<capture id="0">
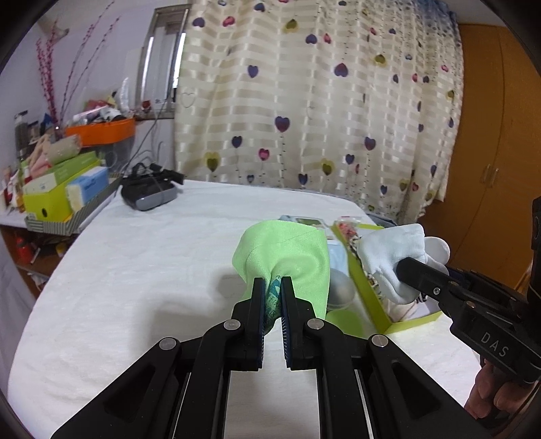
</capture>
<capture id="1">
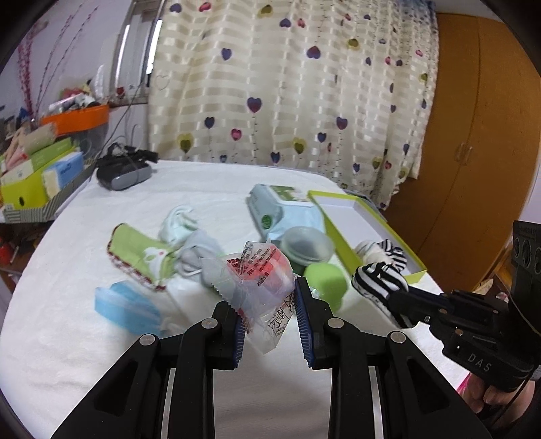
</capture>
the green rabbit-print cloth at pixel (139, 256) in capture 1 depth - 21.0 centimetres
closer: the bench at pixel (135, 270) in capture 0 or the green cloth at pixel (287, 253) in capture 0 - The green cloth
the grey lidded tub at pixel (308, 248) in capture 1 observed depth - 25.7 centimetres
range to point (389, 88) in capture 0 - 66.1 centimetres
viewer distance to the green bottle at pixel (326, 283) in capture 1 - 20.9 centimetres
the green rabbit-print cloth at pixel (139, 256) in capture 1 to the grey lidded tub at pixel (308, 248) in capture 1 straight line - 20.8 centimetres
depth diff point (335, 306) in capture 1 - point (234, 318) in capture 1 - 12.9 centimetres
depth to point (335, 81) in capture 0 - 63.1 centimetres
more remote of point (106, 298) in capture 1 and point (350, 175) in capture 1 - Point (350, 175) in capture 1
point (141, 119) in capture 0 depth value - 64.2 centimetres
